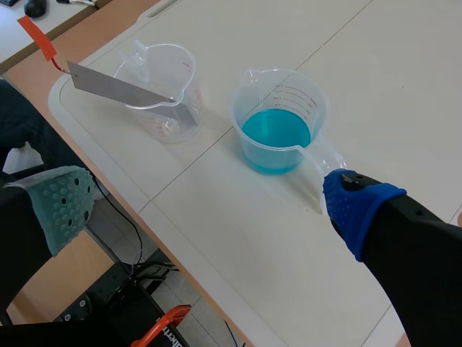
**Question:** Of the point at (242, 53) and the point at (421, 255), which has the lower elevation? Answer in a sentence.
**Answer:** Of the point at (242, 53) and the point at (421, 255), the point at (242, 53) is lower.

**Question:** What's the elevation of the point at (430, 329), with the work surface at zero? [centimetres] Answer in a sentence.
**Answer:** The point at (430, 329) is 22.5 cm above the work surface.

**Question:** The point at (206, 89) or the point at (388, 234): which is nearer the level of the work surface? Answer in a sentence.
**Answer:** The one that's lower is the point at (206, 89).

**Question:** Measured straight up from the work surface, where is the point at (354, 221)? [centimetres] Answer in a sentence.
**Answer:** The point at (354, 221) is 20.9 cm above the work surface.

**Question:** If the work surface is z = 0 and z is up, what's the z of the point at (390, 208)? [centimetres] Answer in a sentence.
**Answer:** The point at (390, 208) is 22.4 cm above the work surface.

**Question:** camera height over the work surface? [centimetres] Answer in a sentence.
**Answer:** The camera is 30.6 cm above the work surface.

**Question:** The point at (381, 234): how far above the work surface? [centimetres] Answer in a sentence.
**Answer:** Relative to the work surface, the height of the point at (381, 234) is 21.7 cm.

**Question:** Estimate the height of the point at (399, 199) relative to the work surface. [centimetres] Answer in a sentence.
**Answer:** The point at (399, 199) is 22.2 cm above the work surface.

